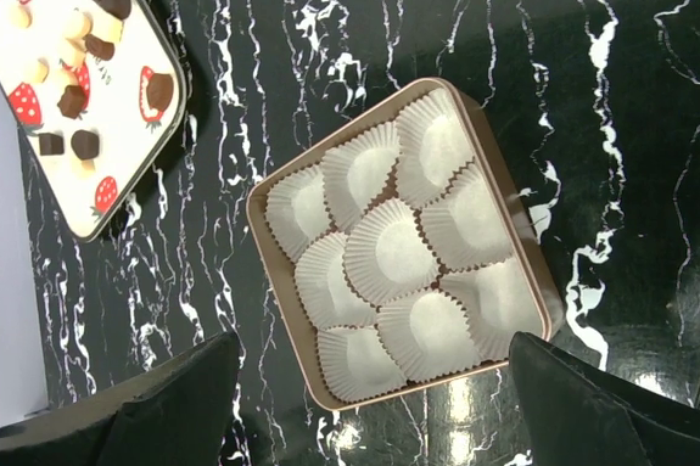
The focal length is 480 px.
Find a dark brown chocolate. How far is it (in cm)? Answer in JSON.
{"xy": [161, 83], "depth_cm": 47.7}
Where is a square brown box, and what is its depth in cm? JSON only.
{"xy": [280, 268], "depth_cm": 37.4}
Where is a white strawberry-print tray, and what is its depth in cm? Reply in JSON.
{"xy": [134, 132], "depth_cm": 51.0}
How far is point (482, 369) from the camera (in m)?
0.304
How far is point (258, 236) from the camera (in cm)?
36.8
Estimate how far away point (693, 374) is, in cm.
28.7
